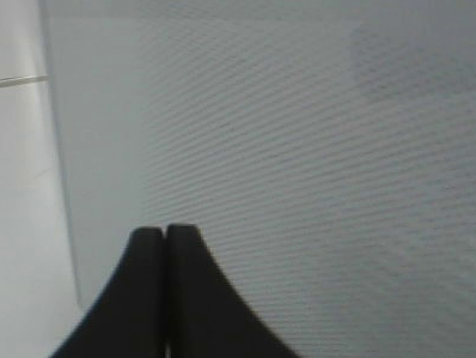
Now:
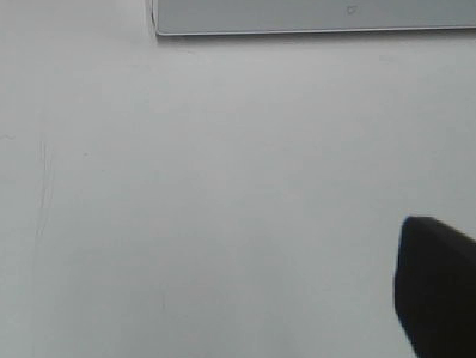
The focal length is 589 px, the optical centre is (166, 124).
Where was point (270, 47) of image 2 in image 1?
hidden
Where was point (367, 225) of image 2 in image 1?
out of view
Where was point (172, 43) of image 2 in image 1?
hidden
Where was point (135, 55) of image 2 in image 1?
out of view
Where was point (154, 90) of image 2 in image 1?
out of view
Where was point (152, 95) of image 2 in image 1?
out of view
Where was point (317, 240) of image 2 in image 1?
out of view
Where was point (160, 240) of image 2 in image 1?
out of view
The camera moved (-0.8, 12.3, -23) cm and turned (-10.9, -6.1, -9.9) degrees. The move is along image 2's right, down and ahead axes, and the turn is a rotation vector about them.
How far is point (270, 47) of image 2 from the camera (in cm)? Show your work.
Same point in image 1: hidden, so can't triangulate
Estimated depth: about 54.8 cm
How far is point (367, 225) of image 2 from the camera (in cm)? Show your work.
Same point in image 1: out of view, so can't triangulate
Estimated depth: about 42.9 cm
